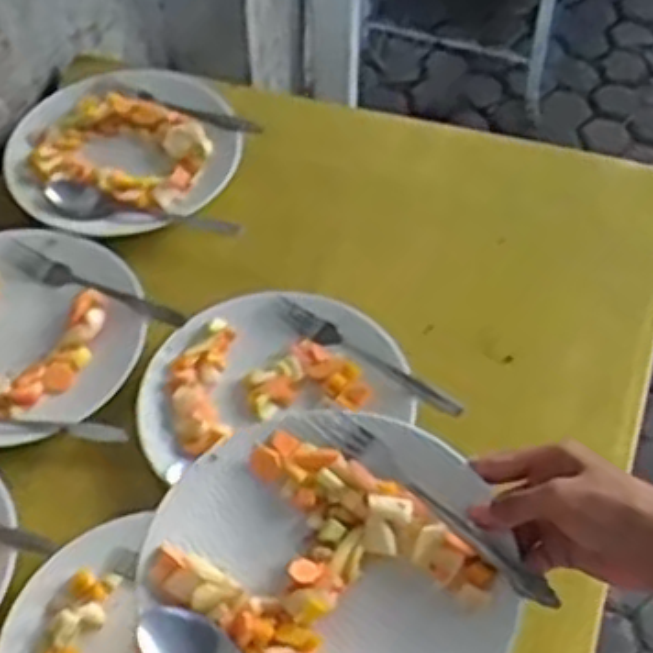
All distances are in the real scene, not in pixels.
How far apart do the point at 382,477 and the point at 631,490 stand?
140 mm

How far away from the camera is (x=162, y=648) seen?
0.519m

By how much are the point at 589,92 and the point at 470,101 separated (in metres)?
0.248

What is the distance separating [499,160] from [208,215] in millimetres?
261

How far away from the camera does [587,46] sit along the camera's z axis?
2.344 meters

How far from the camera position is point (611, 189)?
0.921 m

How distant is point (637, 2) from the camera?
2476 mm

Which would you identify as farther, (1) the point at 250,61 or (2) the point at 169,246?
(1) the point at 250,61

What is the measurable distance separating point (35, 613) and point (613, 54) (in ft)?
6.528

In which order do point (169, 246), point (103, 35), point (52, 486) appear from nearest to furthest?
point (52, 486), point (169, 246), point (103, 35)

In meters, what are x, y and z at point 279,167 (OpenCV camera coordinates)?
(-0.041, -0.140, 0.959)

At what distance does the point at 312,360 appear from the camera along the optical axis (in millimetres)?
817

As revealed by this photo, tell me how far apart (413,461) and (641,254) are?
0.386m

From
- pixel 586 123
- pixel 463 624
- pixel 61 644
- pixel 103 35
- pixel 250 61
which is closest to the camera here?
pixel 463 624

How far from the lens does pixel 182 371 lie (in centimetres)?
80.3

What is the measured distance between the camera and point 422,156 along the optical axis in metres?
0.961

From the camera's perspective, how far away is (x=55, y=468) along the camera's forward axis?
2.575ft

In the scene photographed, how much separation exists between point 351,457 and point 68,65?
0.648m

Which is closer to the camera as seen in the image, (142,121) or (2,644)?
(2,644)

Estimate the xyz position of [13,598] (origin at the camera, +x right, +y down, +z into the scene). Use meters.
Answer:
(-0.212, 0.185, 0.707)

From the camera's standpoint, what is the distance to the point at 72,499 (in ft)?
2.544

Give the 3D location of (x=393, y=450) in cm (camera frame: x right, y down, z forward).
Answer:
(3.9, 7.1, 60.0)
